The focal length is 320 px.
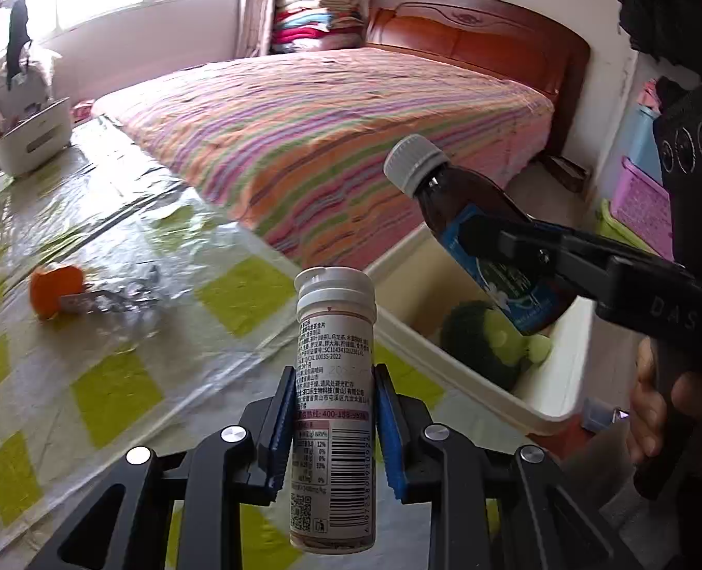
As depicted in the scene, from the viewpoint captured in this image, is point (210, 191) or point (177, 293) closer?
point (177, 293)

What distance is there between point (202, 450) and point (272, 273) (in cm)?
16.0

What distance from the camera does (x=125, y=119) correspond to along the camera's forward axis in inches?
23.01

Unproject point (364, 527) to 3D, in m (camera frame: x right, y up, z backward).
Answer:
(0.005, -0.072, -0.074)

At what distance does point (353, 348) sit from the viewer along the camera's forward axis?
0.105 m

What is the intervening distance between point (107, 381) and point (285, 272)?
5.57 inches

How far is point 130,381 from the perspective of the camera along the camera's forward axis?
147 millimetres

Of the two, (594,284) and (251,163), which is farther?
(251,163)

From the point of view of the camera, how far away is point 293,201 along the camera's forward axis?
13.80 inches

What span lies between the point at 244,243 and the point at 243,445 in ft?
0.626

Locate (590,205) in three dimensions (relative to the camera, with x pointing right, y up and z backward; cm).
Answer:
(113.1, 37.9, -115.2)

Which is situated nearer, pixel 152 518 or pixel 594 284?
pixel 152 518

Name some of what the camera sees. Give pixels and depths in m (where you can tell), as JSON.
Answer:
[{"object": "orange peel", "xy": [56, 289]}, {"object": "crumpled foil blister", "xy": [123, 296], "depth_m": 0.186}, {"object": "white basket", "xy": [32, 141]}, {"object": "checked table", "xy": [117, 397], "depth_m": 0.138}, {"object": "bin", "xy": [558, 402], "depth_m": 0.160}, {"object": "white tablet tube", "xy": [334, 397], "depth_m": 0.095}]

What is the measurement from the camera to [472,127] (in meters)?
0.674

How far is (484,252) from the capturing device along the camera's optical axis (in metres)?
0.126

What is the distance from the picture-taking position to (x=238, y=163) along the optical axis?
35.2 cm

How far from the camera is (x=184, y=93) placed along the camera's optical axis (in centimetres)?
65.7

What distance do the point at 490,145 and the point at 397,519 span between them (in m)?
0.952
